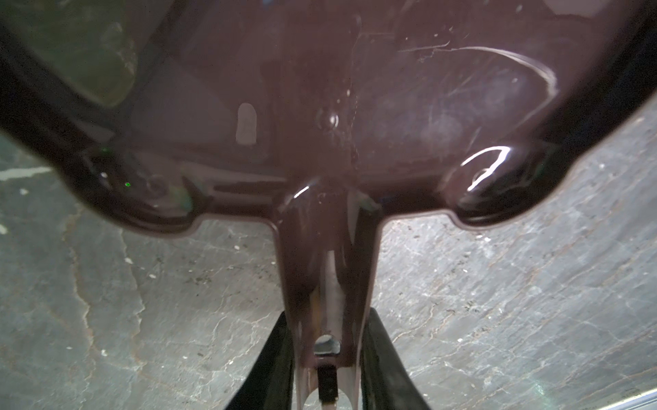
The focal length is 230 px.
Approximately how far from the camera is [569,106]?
0.070 meters

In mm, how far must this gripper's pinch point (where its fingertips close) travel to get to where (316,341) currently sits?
23

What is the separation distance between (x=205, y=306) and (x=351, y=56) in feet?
0.350

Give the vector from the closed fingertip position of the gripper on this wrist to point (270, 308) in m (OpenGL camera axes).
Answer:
(-0.025, 0.004, -0.008)

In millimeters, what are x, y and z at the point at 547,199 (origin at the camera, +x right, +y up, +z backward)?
(79, -1, -82)

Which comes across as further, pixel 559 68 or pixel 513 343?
pixel 513 343

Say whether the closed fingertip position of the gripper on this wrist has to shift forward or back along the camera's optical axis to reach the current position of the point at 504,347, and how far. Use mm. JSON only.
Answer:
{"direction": "forward", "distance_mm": 30}

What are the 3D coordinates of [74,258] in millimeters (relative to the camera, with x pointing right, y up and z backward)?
(-95, -22, -86)

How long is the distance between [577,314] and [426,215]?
10.5 centimetres

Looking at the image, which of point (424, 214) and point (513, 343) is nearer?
point (424, 214)

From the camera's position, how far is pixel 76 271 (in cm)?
8.8

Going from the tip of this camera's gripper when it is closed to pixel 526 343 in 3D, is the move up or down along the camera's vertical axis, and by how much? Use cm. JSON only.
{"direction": "down", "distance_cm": 2.4}

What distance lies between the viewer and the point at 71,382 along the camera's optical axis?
0.120 metres

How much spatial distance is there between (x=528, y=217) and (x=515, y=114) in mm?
38

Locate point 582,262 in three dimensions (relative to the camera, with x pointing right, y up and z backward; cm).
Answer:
(10.8, -2.7, -9.8)

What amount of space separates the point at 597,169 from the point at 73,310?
208mm

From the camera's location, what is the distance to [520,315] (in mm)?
112

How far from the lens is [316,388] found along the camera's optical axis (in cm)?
6.3

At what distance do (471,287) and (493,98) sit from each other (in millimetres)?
74

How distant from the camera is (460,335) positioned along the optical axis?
11.6 cm

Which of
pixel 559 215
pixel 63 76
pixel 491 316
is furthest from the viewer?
pixel 491 316

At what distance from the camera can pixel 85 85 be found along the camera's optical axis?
0.208 ft

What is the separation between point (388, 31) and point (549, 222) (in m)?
0.089

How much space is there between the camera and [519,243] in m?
0.091

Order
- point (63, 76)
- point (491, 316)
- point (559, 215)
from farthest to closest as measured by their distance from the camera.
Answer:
1. point (491, 316)
2. point (559, 215)
3. point (63, 76)

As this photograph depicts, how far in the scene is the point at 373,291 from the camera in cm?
10.0

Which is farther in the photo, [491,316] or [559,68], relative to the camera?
[491,316]
